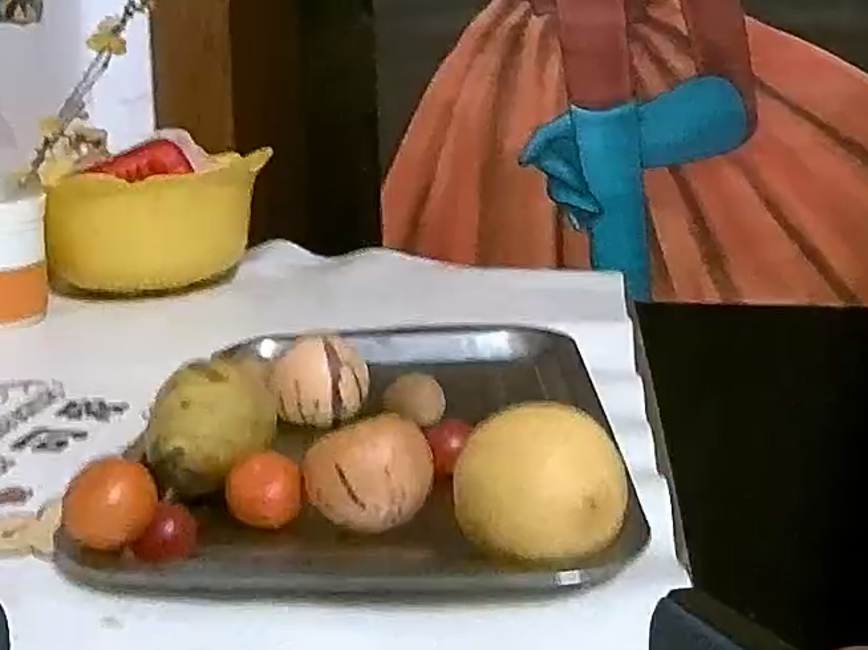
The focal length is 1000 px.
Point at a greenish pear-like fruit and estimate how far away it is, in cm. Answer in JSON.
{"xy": [211, 425], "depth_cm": 37.4}
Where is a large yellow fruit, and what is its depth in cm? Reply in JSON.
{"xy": [542, 482], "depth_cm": 29.7}
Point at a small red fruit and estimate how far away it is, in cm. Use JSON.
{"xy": [170, 532], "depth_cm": 32.8}
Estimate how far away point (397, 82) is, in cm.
106.0
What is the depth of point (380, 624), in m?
0.294
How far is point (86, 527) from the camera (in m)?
0.317
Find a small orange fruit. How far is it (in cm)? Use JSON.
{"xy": [263, 486], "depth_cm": 35.8}
